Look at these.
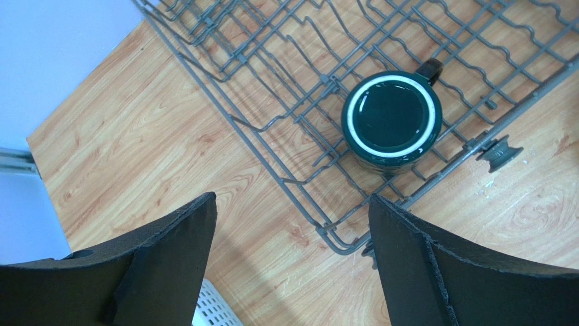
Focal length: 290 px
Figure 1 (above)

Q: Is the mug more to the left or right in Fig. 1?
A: right
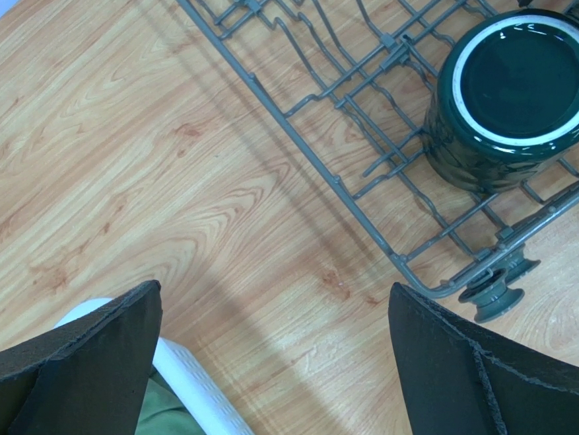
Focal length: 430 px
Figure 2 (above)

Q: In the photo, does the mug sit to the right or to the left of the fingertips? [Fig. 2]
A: right
